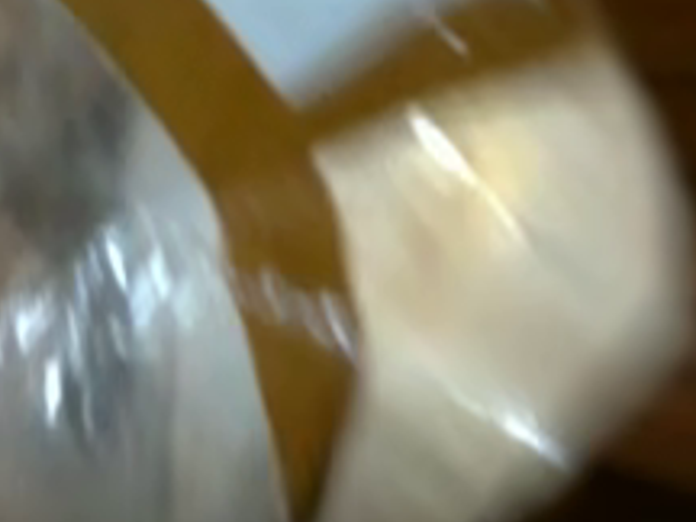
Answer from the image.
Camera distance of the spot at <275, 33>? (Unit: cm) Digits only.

7.3

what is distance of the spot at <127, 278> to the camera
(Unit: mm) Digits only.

81

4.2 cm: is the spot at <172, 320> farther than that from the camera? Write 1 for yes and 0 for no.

1

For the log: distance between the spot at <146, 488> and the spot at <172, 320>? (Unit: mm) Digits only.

15

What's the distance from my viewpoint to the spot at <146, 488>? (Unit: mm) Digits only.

85

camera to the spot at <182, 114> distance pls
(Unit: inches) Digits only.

3.0

